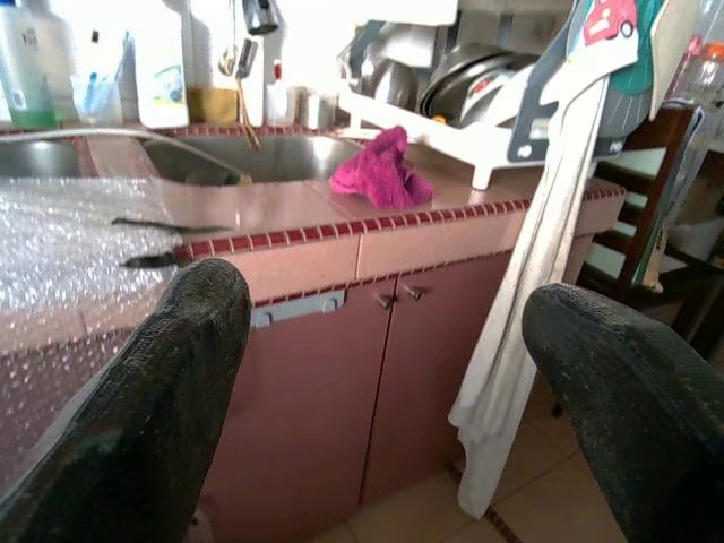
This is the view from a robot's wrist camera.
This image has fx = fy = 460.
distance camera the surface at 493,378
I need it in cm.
79.3

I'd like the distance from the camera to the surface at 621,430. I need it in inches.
2.8

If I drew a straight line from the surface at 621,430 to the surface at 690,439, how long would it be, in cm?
1.3

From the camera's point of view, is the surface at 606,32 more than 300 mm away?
yes

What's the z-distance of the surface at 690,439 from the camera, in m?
0.059

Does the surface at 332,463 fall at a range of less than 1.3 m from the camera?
yes

